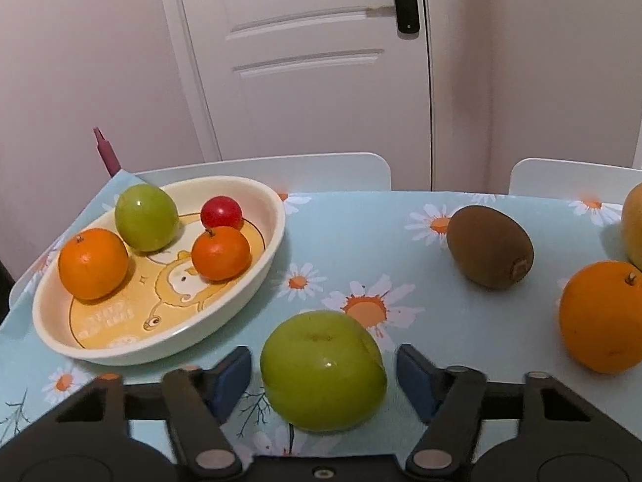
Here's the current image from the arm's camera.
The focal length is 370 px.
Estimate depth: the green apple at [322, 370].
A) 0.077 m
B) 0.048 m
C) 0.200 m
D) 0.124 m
D
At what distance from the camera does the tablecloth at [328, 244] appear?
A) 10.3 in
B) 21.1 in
A
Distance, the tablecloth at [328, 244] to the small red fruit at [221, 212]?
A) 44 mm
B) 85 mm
B
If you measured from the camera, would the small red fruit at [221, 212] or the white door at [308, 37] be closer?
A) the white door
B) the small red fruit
B
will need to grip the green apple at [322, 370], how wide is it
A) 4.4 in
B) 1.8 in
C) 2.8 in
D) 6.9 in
B
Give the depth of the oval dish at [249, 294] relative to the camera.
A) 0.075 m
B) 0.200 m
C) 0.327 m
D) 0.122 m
B
